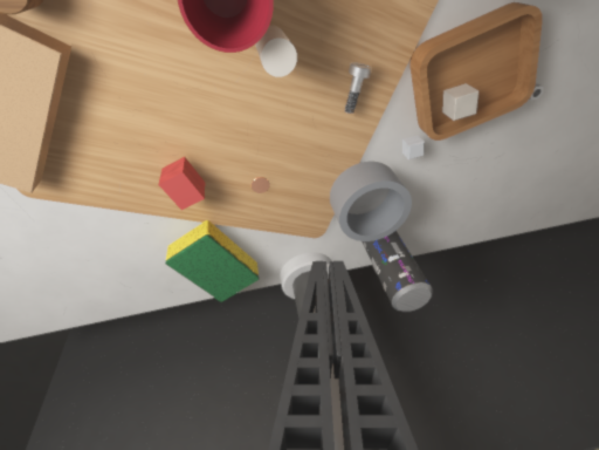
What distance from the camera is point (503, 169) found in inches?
19.54

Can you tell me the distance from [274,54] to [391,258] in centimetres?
28.4

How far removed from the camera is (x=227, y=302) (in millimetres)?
737

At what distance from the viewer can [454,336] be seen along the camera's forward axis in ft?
2.062

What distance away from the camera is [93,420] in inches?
22.77

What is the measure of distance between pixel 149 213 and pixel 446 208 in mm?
424

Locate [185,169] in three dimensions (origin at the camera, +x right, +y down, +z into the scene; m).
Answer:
(-0.125, -0.061, 0.375)

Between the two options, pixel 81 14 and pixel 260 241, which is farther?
pixel 260 241

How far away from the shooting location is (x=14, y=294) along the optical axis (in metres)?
0.475

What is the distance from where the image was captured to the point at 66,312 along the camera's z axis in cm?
51.4

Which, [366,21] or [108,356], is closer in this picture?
[366,21]

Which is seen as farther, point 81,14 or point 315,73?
point 315,73

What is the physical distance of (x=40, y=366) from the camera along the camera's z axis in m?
1.582

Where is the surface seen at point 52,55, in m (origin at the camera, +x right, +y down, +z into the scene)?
(-0.205, -0.140, 0.284)

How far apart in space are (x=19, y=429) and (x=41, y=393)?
0.423 meters

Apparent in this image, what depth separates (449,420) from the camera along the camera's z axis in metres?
0.527

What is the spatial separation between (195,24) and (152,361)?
601 millimetres
